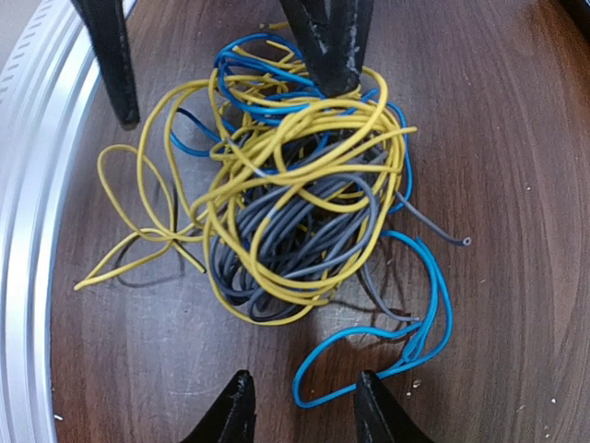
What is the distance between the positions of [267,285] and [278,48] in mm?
124

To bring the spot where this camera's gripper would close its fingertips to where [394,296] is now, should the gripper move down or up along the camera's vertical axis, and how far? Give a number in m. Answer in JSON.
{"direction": "up", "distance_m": 0.022}

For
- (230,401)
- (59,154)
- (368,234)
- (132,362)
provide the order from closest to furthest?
(230,401)
(368,234)
(132,362)
(59,154)

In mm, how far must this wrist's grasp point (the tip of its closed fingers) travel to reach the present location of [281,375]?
30

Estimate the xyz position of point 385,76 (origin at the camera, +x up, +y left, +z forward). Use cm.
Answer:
(7.3, -4.4, 14.5)

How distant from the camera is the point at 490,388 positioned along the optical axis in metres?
0.114

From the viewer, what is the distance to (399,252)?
12.8cm

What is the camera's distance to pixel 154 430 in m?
0.114

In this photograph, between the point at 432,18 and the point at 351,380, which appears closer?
the point at 351,380

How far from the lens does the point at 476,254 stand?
12.7 cm

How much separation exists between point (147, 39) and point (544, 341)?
0.922 feet

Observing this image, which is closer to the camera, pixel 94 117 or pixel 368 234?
pixel 368 234

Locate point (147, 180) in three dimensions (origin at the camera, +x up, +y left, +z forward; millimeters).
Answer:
(19, 72, 136)

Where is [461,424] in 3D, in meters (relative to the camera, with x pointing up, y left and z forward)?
(-0.096, -0.076, 0.111)

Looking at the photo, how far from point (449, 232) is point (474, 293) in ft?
0.101

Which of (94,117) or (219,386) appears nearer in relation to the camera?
(219,386)

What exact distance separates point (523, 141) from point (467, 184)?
0.050 m

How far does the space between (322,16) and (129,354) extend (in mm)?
157

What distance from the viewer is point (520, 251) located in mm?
126

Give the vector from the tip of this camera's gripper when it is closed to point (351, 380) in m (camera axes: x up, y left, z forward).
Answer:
(-0.013, -0.020, 0.026)

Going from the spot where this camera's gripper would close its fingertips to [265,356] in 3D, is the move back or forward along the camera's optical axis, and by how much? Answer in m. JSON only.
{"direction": "forward", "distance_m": 0.029}

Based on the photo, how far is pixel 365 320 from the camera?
12.3 cm

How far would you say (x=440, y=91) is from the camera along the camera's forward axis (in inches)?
5.63

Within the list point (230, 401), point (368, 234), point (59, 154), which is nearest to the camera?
point (230, 401)

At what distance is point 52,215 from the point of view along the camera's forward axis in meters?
0.134

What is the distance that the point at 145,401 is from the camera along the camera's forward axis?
11.7 centimetres

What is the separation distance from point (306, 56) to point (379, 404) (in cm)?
10.3
